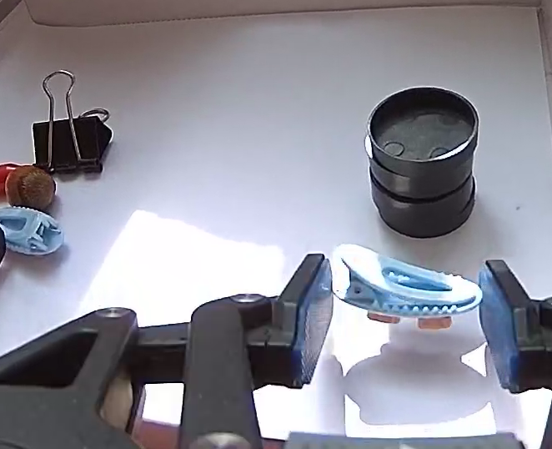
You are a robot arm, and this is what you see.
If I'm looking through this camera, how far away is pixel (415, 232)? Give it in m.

0.195

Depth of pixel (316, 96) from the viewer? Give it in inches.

9.9

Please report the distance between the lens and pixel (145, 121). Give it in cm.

26.4

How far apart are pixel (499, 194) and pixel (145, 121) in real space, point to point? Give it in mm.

151

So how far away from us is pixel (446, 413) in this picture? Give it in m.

0.158

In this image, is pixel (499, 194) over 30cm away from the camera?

No

